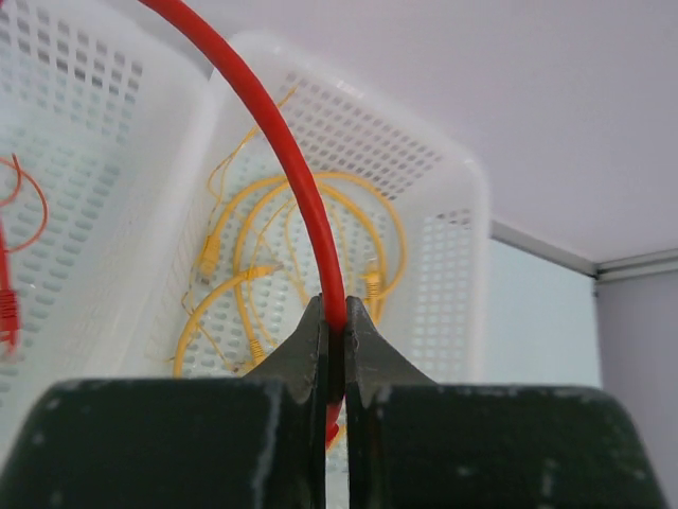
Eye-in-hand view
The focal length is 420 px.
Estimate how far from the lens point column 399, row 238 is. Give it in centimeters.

roughly 43 cm

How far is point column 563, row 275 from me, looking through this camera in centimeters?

roughly 61 cm

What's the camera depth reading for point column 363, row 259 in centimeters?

roughly 42 cm

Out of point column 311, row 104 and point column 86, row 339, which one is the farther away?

point column 311, row 104

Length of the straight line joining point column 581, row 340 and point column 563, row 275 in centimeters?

roughly 10 cm

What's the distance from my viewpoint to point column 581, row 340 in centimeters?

roughly 60 cm

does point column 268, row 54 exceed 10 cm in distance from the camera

yes

